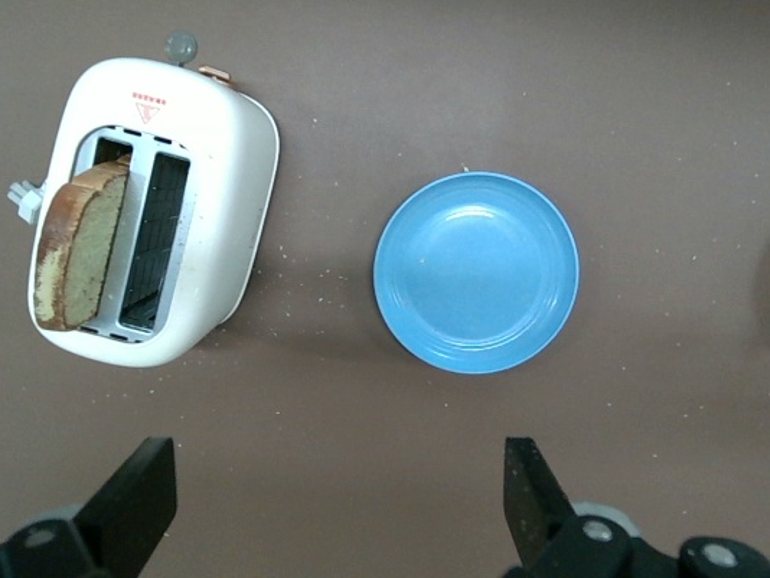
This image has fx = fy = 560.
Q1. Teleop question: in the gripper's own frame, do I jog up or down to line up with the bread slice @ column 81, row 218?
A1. For pointing at the bread slice @ column 81, row 218, the required vertical shift in the gripper frame is up.

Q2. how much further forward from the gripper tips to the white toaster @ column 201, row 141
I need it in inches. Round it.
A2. Approximately 9 in.

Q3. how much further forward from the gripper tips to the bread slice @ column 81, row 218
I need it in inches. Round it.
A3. Approximately 7 in.

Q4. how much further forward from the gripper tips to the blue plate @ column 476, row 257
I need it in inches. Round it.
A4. Approximately 15 in.

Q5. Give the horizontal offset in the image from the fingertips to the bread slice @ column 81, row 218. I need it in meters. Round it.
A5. For the bread slice @ column 81, row 218: 0.17 m to the left.

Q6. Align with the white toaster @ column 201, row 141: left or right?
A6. Should be left.

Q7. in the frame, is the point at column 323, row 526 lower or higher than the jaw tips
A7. The point at column 323, row 526 is lower in the frame.

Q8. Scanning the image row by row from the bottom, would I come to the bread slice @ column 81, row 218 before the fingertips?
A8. No.

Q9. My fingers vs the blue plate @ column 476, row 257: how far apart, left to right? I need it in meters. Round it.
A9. Estimate: 0.11 m to the right.

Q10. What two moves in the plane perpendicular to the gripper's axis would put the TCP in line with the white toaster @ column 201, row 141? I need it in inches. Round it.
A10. Aligning the claw with the white toaster @ column 201, row 141 in gripper coordinates takes 4 in to the left and 4 in up.

